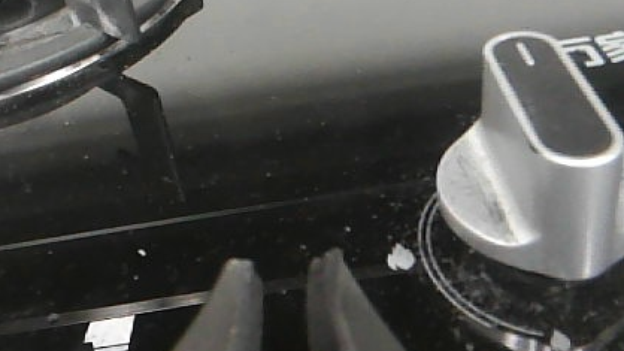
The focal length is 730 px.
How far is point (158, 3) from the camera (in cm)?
27.2
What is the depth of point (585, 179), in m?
0.127
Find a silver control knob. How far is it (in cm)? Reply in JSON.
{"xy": [544, 190], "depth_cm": 13.2}
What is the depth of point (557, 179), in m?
0.129
